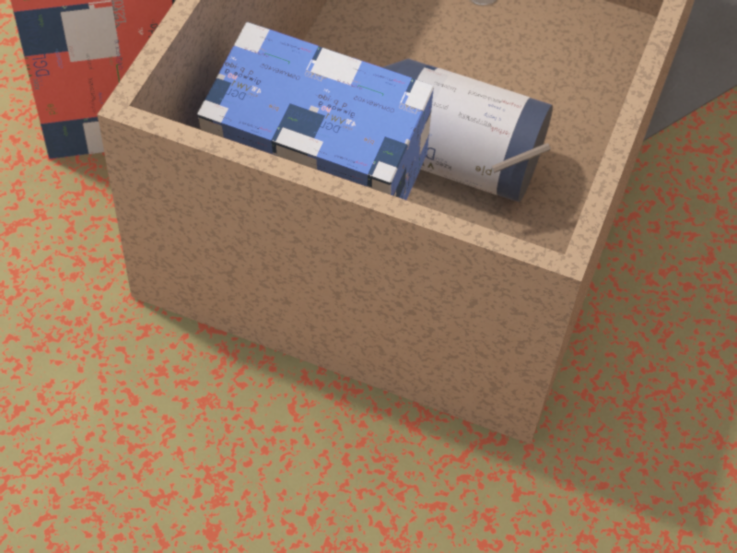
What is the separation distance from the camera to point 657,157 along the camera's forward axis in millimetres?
914

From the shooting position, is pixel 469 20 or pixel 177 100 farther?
pixel 469 20

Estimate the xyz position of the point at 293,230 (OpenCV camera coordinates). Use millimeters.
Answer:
(-39, -24, 705)

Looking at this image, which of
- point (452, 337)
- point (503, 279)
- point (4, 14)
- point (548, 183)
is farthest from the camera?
point (4, 14)

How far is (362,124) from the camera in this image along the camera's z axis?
0.741 metres

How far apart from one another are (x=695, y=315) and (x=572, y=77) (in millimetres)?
203

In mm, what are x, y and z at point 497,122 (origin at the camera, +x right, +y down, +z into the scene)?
(80, -96, 836)

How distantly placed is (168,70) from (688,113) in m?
0.391

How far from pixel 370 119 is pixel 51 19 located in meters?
0.204

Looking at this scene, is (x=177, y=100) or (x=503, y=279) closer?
(x=503, y=279)

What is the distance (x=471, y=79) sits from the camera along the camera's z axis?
860 millimetres

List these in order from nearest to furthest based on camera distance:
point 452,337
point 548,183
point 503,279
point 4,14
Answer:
point 503,279
point 452,337
point 548,183
point 4,14

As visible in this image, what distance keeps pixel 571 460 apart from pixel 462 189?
0.663 ft

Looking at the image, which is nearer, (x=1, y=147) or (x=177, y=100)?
(x=177, y=100)

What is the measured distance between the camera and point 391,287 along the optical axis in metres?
0.711

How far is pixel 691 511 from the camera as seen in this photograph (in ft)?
2.515

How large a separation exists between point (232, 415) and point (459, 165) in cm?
21.3

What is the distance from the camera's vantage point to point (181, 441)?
77.8 centimetres

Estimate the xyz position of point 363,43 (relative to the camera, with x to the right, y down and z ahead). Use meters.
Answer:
(-0.004, -0.165, 0.955)

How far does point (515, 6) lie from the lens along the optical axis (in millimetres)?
983

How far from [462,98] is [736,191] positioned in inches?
8.01

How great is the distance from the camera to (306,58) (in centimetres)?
75.9

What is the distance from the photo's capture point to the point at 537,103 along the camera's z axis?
847 millimetres
